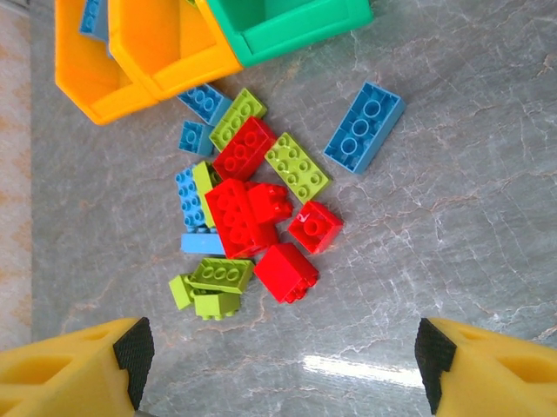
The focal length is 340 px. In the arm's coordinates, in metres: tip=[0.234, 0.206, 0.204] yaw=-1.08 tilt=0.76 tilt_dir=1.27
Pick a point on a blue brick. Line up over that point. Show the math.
Blue brick: at (376, 110)
Spot straight below the gripper: (426, 266)
Offset right in the image: about -0.030 m
Offset up in the image: about 0.119 m
Image right, in the arm's axes = (cos(yaw), sin(yaw)) = (cos(-1.08), sin(-1.08)) = (0.471, -0.882)
Image up, in the arm's axes = (-sin(yaw), cos(yaw)) = (0.882, 0.471)
Move = offset right * image right + offset up * image up = -0.030 * (0.471, -0.882) + 0.119 * (0.882, 0.471) = (0.091, 0.083) m
Goal = tip + move = (0.234, 0.206) + (0.091, 0.083) = (0.325, 0.289) m
Distance to move = sqrt(0.091^2 + 0.083^2) = 0.123 m
Lined up to begin with (within 0.02 m)? 0.123 >= 0.02, so no
